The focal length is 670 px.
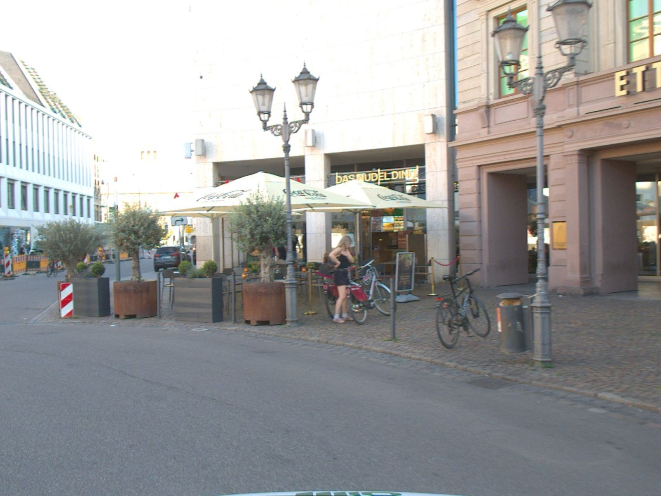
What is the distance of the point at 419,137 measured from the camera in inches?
825

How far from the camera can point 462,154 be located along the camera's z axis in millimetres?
19534

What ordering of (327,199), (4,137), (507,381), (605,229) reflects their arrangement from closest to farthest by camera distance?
(507,381) < (327,199) < (605,229) < (4,137)

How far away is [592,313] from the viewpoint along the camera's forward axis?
41.5 ft

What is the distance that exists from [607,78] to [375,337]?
8.94m

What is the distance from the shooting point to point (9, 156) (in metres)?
51.4

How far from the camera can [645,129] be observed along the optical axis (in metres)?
14.5

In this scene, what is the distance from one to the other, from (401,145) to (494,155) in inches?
149

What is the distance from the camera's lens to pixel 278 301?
12.5 metres

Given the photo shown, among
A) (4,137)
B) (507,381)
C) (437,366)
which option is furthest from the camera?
(4,137)

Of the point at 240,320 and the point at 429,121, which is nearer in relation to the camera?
the point at 240,320

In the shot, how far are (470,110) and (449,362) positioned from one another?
462 inches

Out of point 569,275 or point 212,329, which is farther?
point 569,275

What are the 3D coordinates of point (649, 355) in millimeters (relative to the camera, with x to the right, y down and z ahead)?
(4146, 1334, 8793)

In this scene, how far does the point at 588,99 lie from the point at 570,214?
2.64 meters

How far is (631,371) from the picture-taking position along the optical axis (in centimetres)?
792

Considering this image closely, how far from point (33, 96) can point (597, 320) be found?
6036cm

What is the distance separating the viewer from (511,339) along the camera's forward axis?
8.76 metres

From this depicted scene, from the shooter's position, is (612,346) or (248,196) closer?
(612,346)

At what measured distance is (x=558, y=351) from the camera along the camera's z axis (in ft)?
30.3

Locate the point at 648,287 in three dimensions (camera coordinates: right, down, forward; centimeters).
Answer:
(792, 93, 1686)

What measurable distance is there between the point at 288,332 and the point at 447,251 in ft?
33.0

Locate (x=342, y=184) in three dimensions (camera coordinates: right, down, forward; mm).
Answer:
(345, -1710, 18770)
